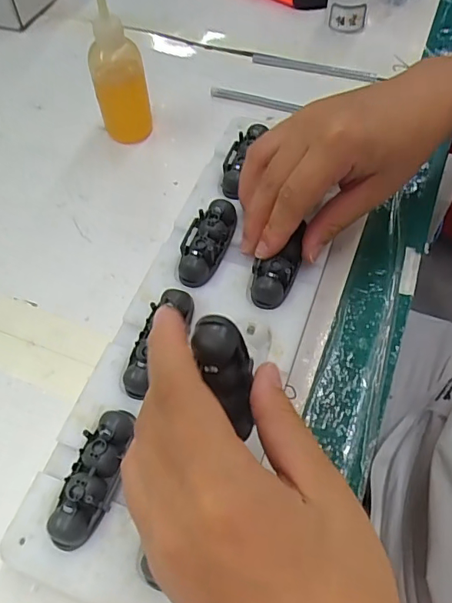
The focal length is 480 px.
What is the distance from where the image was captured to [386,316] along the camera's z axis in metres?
0.29

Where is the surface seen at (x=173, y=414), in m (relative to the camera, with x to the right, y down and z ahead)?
(-0.017, 0.036, 0.151)

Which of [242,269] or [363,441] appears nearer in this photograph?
[363,441]

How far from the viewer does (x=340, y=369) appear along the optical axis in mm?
278

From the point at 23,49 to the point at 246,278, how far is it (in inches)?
13.39

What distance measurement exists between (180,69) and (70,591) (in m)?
0.40

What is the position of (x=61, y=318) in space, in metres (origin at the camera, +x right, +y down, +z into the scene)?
(-0.104, 0.010, 0.305)

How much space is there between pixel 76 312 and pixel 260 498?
0.669ft

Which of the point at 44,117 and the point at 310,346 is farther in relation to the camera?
the point at 44,117

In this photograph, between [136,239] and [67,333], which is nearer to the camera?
[67,333]

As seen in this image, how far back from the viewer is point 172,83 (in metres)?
0.41

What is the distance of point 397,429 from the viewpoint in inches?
16.41

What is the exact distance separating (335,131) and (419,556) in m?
0.28

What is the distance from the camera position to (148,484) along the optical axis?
0.533 feet

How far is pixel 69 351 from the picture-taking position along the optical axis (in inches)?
11.52

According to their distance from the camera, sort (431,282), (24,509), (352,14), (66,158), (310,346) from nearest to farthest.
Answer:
(24,509)
(310,346)
(66,158)
(352,14)
(431,282)

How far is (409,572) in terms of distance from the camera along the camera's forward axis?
0.33 m

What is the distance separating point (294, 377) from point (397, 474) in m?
0.17

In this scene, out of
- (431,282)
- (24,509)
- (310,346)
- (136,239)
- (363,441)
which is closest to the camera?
(24,509)

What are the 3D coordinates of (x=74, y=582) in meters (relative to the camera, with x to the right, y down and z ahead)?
(-0.066, 0.123, 0.211)

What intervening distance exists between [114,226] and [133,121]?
9.2cm

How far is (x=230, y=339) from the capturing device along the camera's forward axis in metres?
0.19

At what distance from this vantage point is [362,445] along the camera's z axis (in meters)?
0.26
